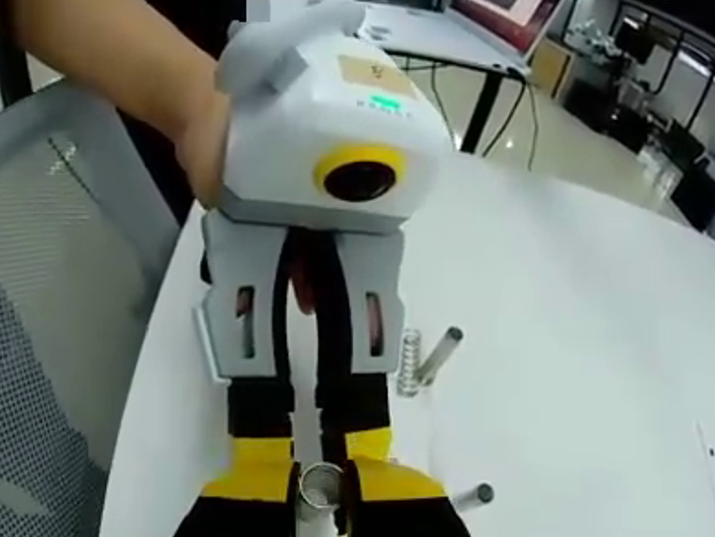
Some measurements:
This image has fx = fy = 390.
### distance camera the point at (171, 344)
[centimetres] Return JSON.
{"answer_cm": 25.3}

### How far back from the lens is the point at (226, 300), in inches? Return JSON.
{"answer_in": 5.2}

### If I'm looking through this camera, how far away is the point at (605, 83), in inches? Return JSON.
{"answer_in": 145.0}

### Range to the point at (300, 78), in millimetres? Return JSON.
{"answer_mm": 100}

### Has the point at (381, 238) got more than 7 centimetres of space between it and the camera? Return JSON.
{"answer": true}

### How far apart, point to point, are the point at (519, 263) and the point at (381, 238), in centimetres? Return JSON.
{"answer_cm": 29.7}

